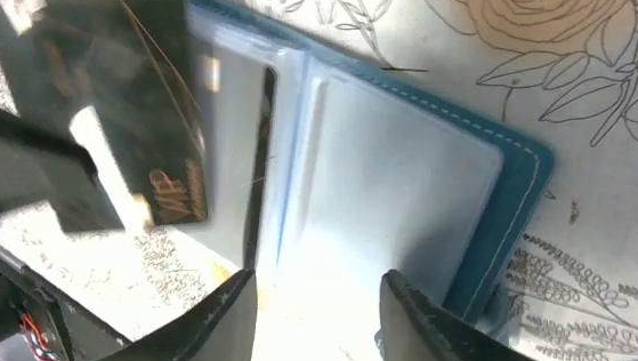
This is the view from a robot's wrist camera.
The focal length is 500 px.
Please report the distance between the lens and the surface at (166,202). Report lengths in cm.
17.5 cm

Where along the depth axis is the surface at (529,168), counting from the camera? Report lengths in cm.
11.8 cm

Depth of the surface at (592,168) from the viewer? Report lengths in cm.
11.2 cm

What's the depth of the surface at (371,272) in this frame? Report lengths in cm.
15.9 cm

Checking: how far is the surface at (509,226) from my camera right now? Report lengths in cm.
12.5 cm

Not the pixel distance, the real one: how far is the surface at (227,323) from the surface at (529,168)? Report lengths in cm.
7.8 cm

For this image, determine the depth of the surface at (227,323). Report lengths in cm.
9.8 cm

